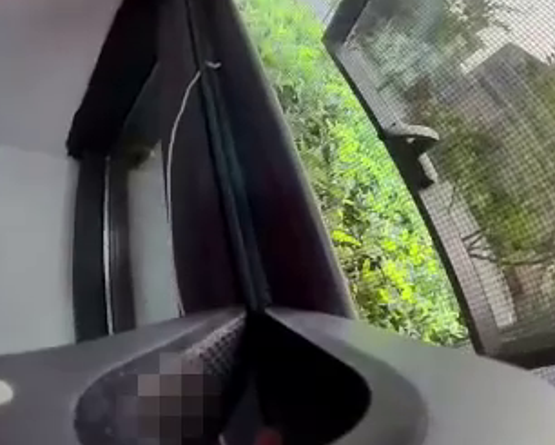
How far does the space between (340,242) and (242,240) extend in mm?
361

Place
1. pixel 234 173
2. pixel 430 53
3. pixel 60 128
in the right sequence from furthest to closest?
1. pixel 60 128
2. pixel 430 53
3. pixel 234 173

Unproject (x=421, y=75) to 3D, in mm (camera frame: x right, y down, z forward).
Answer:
(246, -235, 396)

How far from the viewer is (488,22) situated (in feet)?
0.91

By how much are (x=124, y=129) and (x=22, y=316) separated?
0.54m

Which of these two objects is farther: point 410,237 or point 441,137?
point 410,237

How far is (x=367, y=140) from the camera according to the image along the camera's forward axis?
60.1 cm

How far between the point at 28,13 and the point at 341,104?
2.352ft

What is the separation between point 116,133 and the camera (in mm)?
656

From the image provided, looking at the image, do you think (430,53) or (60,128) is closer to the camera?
(430,53)

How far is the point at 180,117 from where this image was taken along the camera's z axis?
0.14m

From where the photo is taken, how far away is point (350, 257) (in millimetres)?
460

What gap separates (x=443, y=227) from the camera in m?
0.39

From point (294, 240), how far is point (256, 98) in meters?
0.07

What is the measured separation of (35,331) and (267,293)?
27.87 inches

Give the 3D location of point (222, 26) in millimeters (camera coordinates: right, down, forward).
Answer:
(-32, -115, 136)

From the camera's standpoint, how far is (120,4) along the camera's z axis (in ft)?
1.17

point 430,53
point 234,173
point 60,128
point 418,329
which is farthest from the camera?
point 60,128

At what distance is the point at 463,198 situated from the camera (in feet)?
1.23

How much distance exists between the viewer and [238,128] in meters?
0.13

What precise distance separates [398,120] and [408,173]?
0.10 m

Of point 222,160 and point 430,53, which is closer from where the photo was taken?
point 222,160

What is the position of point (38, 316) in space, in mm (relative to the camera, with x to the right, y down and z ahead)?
(-547, 246, 518)
